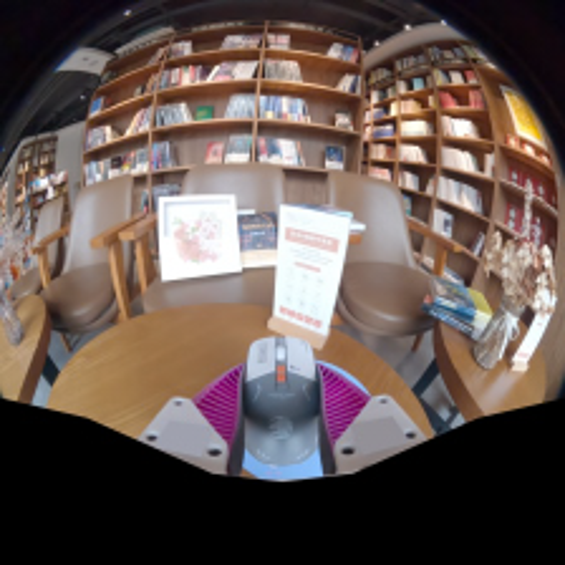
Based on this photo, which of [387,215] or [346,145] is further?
[346,145]

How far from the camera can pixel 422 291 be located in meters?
0.756

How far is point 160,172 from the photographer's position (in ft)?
4.925

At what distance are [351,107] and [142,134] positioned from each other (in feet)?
6.068

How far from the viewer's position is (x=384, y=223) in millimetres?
963

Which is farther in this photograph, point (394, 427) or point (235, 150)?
point (235, 150)

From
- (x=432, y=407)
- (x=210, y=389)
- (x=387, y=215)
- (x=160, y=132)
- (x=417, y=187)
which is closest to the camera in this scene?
(x=210, y=389)

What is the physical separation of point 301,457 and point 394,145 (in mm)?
3573

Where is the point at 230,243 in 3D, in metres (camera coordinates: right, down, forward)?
(-0.182, -0.134, 0.755)

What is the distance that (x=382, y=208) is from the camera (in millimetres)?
954

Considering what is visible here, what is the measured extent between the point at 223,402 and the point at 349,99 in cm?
217.6

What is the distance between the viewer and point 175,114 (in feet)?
3.891

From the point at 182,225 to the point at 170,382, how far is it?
563 millimetres

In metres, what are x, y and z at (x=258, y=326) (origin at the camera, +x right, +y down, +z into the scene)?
(-0.043, 0.081, 0.392)

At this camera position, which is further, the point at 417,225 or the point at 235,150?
the point at 235,150

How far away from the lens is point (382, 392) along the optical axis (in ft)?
0.893

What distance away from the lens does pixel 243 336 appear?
366 millimetres

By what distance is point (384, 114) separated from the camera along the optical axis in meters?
2.291

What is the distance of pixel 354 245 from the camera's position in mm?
947

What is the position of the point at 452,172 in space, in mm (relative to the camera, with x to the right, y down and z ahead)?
(1770, -1132, 1535)

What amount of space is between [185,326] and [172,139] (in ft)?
6.307

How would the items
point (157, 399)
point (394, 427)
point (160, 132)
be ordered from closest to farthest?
point (394, 427) → point (157, 399) → point (160, 132)

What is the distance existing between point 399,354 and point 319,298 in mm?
987
